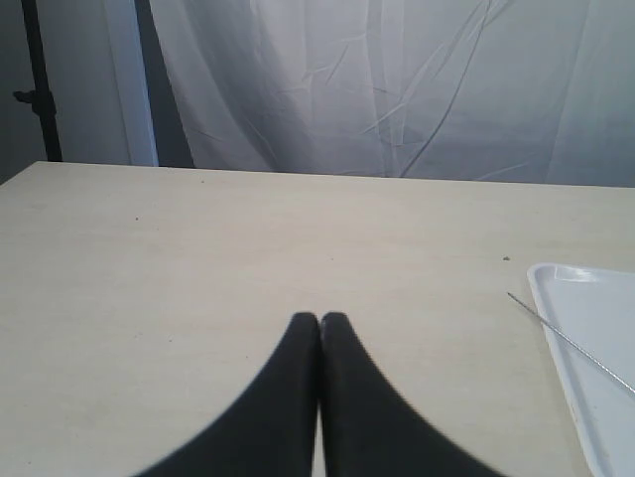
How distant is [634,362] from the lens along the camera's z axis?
1.263 feet

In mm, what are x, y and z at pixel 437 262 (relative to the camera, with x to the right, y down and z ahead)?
(125, 48, 508)

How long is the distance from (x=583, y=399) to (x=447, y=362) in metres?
0.10

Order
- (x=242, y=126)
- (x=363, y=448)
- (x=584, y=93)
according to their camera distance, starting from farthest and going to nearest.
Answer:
(x=242, y=126) > (x=584, y=93) > (x=363, y=448)

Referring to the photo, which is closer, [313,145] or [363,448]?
[363,448]

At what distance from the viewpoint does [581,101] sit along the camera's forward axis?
76.9 centimetres

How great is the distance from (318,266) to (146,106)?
2.292 ft

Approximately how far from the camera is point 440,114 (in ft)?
2.62

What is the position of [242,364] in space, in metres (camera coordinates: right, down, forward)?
(-0.056, 0.113, 0.374)

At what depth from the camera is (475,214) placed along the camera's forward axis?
0.61 meters

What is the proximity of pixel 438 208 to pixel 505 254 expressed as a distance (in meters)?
0.12

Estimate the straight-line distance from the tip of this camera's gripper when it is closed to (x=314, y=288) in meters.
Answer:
0.34

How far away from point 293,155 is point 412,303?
1.616 ft

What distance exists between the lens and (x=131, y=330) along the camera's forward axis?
0.40 metres

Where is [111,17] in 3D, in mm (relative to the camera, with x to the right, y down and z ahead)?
(-392, -380, 945)

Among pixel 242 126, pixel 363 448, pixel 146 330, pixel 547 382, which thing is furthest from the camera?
pixel 242 126

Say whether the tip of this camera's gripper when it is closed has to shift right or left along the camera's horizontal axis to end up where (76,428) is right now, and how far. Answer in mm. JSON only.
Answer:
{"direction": "left", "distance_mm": 157}

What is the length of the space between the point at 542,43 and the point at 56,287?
71.8 centimetres

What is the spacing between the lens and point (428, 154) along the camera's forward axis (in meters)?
0.83

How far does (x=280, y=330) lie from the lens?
408 millimetres

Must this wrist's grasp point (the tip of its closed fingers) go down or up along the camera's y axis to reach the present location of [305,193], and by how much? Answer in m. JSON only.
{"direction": "up", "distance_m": 0.062}

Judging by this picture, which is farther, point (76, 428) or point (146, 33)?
point (146, 33)

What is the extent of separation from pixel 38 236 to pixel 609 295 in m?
0.58

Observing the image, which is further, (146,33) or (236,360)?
(146,33)

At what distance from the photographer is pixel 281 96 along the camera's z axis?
831 mm

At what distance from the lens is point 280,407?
76 mm

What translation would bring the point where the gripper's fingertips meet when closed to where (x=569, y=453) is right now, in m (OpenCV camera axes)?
(0.160, 0.120, 0.196)
